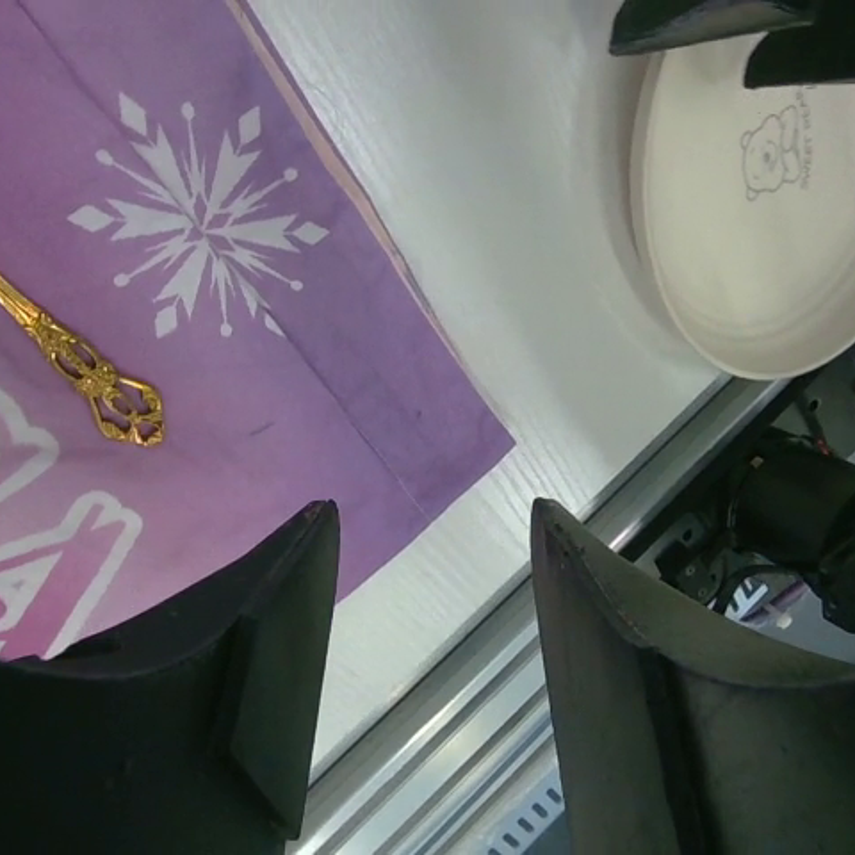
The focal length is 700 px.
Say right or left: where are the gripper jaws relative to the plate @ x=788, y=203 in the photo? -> left
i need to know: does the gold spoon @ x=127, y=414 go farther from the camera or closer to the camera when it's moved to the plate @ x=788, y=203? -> farther
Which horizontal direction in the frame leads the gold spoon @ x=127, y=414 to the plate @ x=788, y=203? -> right
